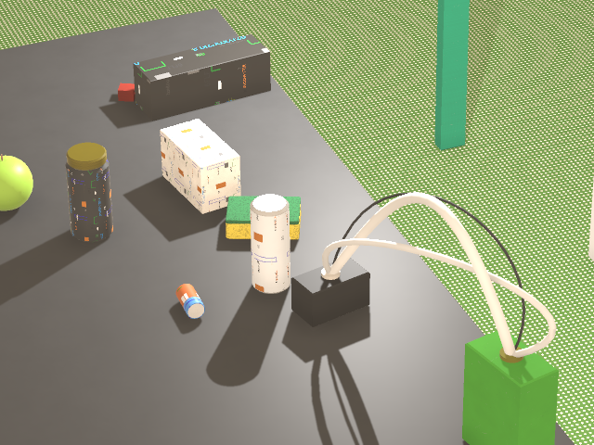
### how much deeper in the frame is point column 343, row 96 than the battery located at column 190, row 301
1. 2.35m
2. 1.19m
1.

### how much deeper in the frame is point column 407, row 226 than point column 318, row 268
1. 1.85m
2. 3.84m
1.

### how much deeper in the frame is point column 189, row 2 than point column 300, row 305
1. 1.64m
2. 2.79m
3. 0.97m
2.

